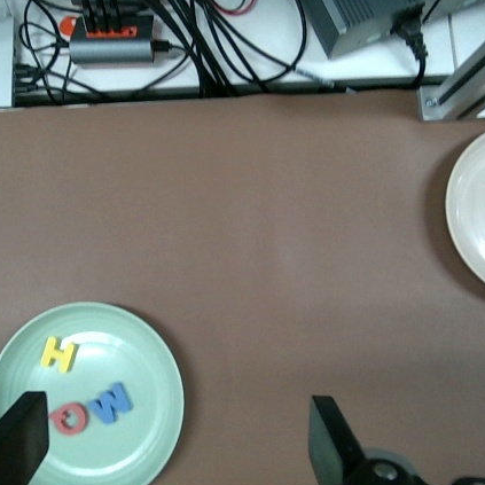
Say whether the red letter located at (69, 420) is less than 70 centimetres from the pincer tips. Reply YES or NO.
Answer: YES
